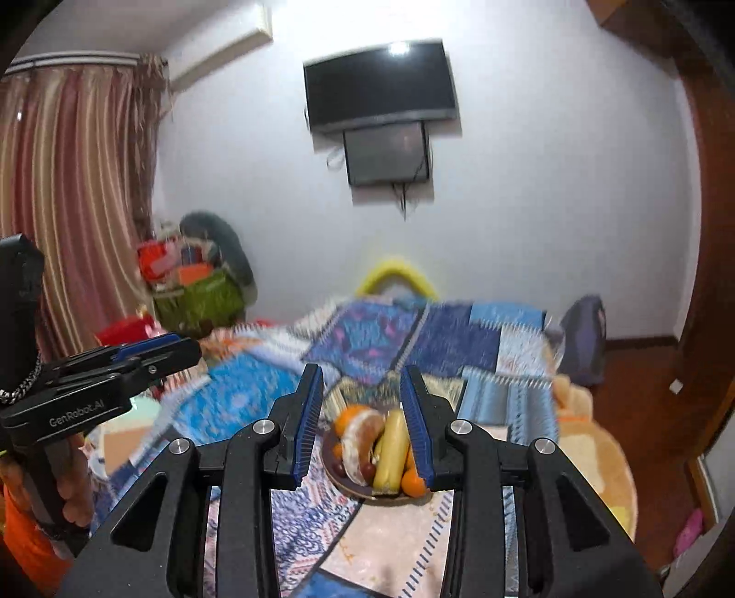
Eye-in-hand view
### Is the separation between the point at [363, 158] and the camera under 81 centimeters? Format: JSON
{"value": false}

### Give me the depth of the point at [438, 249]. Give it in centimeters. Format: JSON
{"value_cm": 138.5}

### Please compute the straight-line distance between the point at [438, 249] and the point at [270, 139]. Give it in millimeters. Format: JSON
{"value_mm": 1123}

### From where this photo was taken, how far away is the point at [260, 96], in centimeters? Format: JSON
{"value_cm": 128.0}

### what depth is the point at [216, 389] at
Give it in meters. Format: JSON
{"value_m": 0.491}

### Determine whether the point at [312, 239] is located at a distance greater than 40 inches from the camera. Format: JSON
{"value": true}

